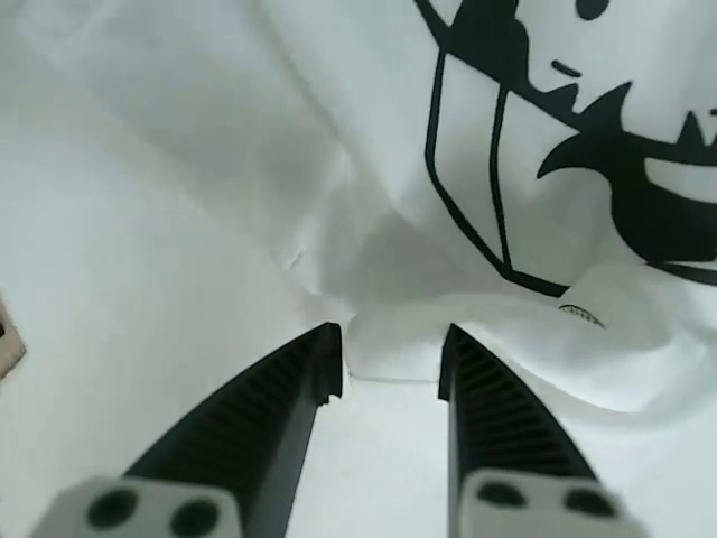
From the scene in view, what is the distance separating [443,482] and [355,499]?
3.9 centimetres

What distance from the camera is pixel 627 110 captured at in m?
0.165

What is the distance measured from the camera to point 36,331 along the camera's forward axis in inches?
7.57

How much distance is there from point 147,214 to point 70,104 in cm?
4.2

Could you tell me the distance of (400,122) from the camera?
0.171m

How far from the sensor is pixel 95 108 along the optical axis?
0.546ft

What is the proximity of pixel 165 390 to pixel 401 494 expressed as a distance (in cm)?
11.1

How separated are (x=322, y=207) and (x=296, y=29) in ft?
0.187

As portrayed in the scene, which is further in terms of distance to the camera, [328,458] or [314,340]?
[328,458]

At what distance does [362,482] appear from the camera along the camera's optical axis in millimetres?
222

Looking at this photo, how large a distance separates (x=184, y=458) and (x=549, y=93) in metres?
0.152

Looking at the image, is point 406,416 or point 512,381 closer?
point 512,381

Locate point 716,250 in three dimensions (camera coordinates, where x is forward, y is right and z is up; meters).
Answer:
(0.174, 0.124, 0.004)

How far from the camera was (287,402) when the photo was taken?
0.102m

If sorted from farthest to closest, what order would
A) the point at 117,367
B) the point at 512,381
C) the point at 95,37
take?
the point at 117,367 → the point at 95,37 → the point at 512,381

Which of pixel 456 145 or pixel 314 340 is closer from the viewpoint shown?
pixel 314 340

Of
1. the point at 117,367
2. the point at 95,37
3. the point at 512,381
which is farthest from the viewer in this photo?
the point at 117,367

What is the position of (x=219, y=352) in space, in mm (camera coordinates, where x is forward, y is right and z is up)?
(198, -52, -35)

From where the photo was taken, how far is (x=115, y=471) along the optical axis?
216mm

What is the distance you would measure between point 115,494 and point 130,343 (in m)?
0.132

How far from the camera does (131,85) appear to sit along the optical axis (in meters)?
0.165

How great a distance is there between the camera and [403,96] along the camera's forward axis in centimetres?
17.1

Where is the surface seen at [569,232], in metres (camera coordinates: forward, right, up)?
(0.181, 0.077, 0.011)
